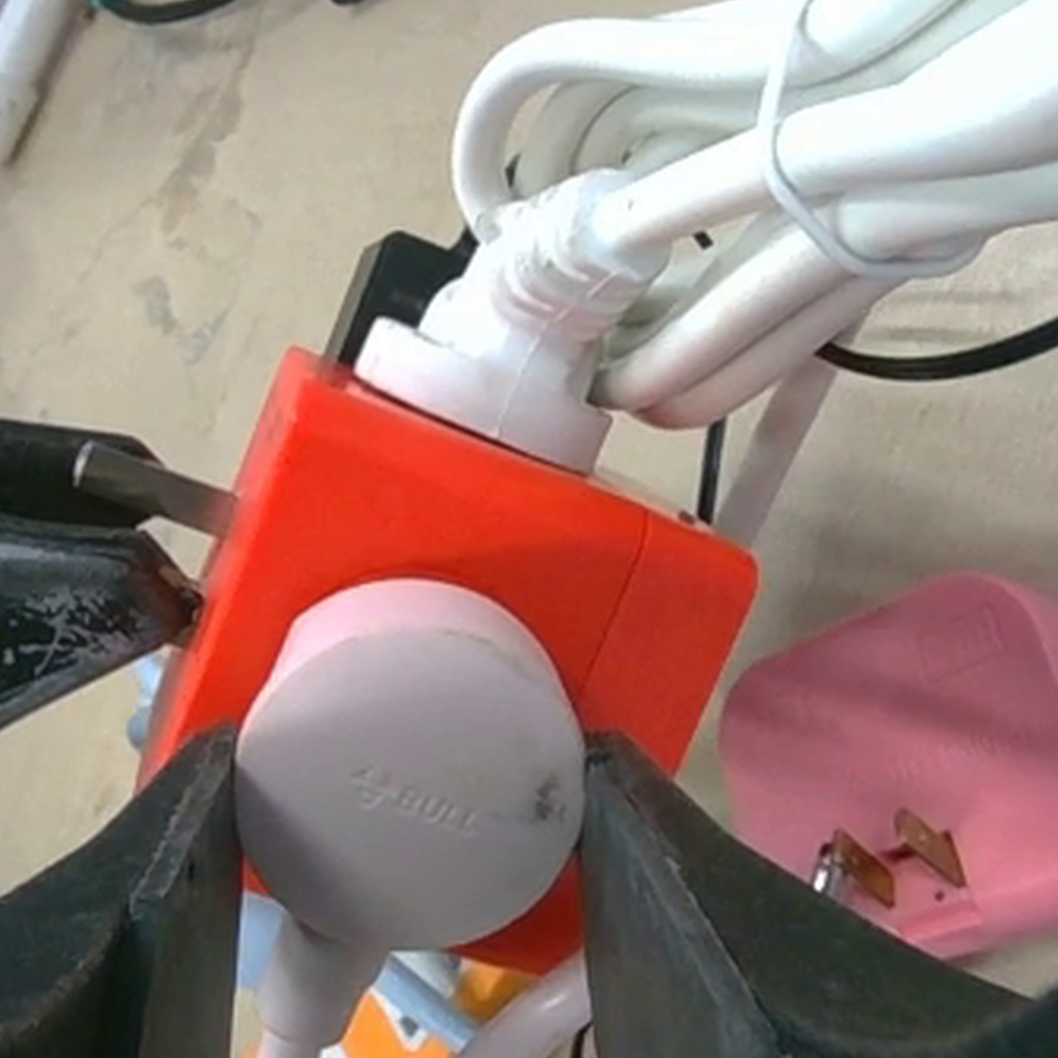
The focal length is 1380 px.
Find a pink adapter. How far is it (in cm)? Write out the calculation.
Location: (939, 756)
Edge pixels: (861, 613), (995, 947)
Apparent size = √((995 − 861)² + (947 − 613)²) = 360 px
Physical size ≈ 5.7 cm
Depth = focal length × physical size / apparent size = 1380 × 5.7 / 360 = 21.9 cm
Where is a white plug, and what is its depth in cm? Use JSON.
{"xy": [506, 336], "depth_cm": 16.1}
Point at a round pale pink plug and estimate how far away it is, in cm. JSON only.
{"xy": [405, 756], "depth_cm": 13.3}
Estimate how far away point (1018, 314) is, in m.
0.241
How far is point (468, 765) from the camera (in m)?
0.133
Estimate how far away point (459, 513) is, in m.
0.154
